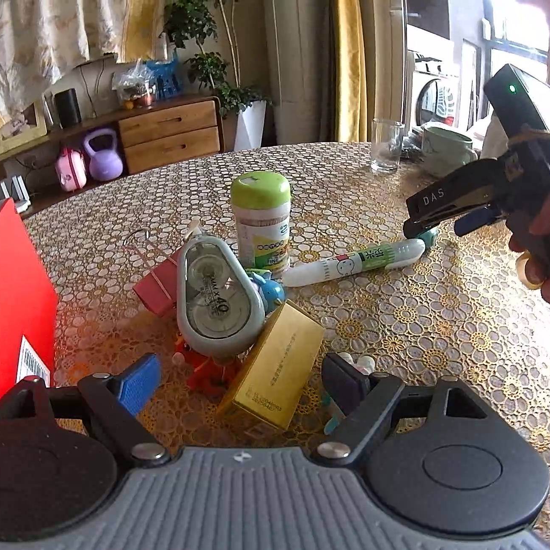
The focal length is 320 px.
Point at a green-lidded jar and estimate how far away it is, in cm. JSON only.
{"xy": [264, 220], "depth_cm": 21.9}
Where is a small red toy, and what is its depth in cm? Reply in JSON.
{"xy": [209, 372], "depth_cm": 17.6}
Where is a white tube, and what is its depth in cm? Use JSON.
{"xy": [355, 262], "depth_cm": 24.0}
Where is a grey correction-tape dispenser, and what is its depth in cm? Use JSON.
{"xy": [217, 292], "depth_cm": 18.3}
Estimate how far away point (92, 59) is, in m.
1.160
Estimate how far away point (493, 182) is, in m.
0.155
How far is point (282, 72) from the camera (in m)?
1.421
